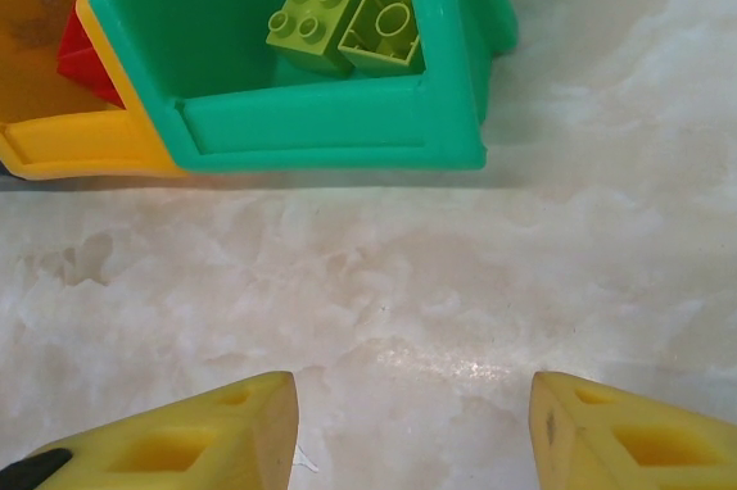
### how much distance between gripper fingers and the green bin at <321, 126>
About 93 mm.

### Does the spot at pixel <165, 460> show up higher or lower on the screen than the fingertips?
Lower.

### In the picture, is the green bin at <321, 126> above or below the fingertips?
Above.

